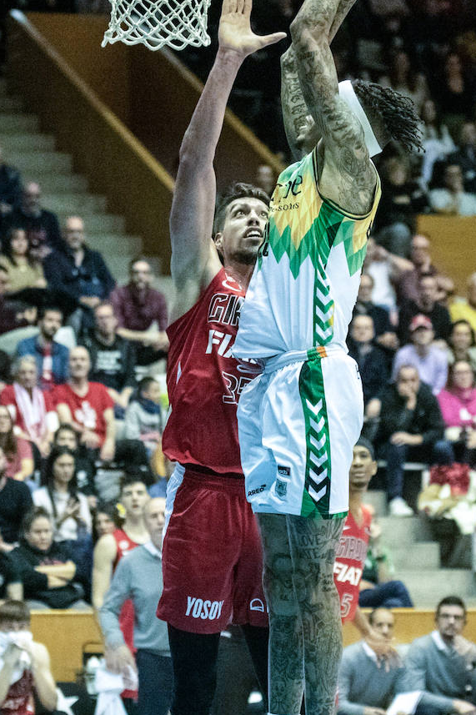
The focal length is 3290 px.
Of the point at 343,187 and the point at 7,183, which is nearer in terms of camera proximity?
the point at 343,187

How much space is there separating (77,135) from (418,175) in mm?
4165

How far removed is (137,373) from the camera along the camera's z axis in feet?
96.0

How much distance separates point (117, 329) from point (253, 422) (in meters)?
19.1

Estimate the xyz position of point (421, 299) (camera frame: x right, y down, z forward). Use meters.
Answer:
(1.79, -0.57, 32.09)

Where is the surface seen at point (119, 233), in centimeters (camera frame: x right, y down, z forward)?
(-134, -141, 3733)

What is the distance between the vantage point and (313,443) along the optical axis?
10245mm

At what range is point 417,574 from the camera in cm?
2771

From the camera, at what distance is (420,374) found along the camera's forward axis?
30345 millimetres

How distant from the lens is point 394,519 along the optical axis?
94.0 ft

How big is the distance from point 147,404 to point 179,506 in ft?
53.2

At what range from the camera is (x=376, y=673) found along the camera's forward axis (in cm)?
2324

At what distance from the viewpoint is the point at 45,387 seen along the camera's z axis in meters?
27.8

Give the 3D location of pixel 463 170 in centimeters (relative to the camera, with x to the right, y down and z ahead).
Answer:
(253, -209, 3686)

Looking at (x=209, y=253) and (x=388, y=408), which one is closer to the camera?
(x=209, y=253)

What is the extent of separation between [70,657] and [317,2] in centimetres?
1365

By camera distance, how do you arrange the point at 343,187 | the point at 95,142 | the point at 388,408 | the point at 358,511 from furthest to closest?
the point at 95,142 > the point at 388,408 > the point at 358,511 > the point at 343,187

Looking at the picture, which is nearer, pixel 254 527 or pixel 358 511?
pixel 254 527

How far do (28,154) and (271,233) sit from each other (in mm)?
27372

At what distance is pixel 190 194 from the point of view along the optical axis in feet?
37.7

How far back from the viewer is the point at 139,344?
29.6 metres

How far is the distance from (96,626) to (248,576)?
1175cm

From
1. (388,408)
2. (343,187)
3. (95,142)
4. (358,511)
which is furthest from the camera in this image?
(95,142)
